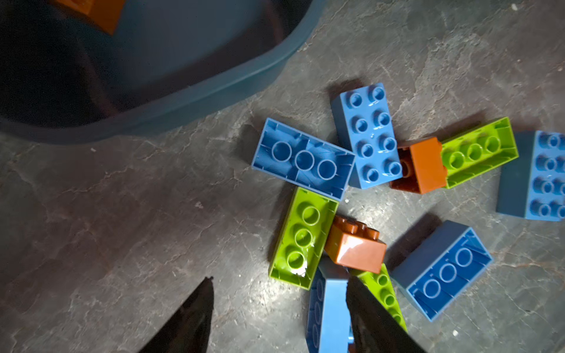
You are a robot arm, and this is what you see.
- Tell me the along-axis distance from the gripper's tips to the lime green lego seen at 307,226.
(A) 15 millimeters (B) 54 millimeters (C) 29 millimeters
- B
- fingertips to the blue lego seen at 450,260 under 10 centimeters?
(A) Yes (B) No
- B
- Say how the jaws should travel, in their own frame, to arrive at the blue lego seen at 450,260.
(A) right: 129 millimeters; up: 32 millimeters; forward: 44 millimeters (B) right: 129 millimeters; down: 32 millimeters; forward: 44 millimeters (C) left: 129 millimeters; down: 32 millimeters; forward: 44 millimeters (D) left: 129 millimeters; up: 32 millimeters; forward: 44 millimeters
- B
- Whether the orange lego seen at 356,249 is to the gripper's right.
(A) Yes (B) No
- A
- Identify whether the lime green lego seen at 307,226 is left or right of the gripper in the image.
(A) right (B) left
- A
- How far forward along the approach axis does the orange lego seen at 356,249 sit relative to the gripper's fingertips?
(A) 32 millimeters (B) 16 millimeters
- A
